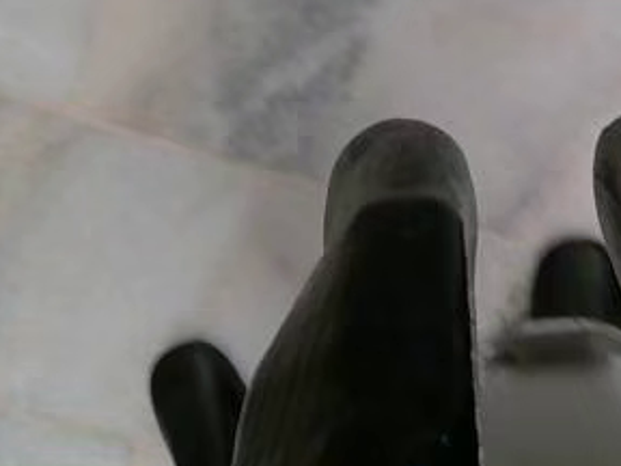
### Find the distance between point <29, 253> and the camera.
About 72.8 cm.

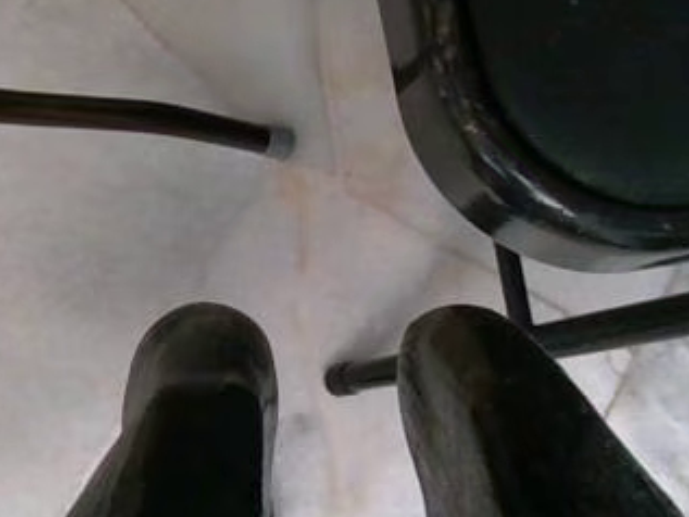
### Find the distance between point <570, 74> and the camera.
About 26.1 cm.

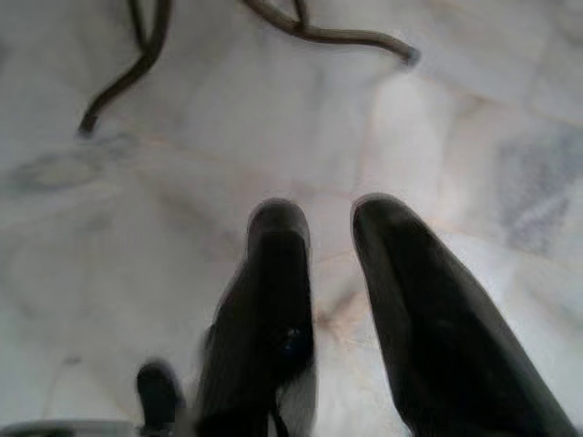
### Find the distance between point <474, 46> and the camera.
About 74.5 cm.

